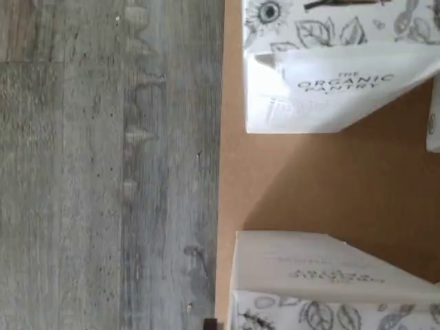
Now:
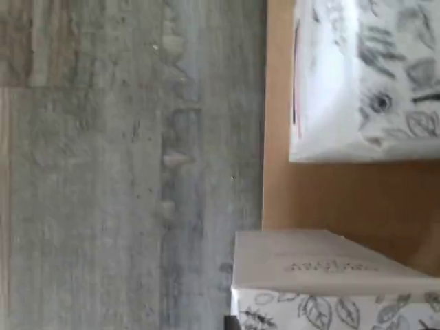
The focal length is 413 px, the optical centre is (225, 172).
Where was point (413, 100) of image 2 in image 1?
[304, 7]
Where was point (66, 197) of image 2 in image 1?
[24, 175]
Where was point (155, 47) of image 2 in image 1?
[117, 18]
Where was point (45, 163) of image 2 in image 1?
[3, 140]
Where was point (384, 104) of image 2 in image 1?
[272, 13]
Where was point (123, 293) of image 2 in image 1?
[82, 276]
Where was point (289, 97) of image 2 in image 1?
hidden
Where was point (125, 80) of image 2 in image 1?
[86, 54]
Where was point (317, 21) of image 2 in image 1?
out of view
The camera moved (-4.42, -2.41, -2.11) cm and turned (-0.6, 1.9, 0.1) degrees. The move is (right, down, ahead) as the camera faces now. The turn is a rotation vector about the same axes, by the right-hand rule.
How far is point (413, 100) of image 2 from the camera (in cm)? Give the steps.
Match in image 1: (304, 7)
Lens distortion: small
Corrected for the turn = (304, 7) rotated by (0.6, -1.9, -0.1) degrees = (290, 3)
Shift in x = 290 − 413 = -123 px
Pixels from centre = 290 − 225 = 65 px
Depth = (focal length × move right − pixels from centre × move ahead) ÷ shift = (413 × (-4.42) − 65 × (-2.11)) ÷ (-123) = (-1825.46 − (-137.15)) ÷ (-123) = -1688.31 ÷ (-123) = 13.7 cm
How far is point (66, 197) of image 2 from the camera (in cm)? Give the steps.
Match in image 1: (24, 175)
Lens distortion: small
Corrected for the turn = (24, 175) rotated by (0.6, -1.9, -0.1) degrees = (7, 171)
Shift in x = 7 − 66 = -59 px
Pixels from centre = 7 − 225 = -218 px
Depth = (focal length × move right − pixels from centre × move ahead) ÷ shift = (413 × (-4.42) − (-218) × (-2.11)) ÷ (-59) = (-1825.46 − 459.98) ÷ (-59) = -2285.44 ÷ (-59) = 38.7 cm
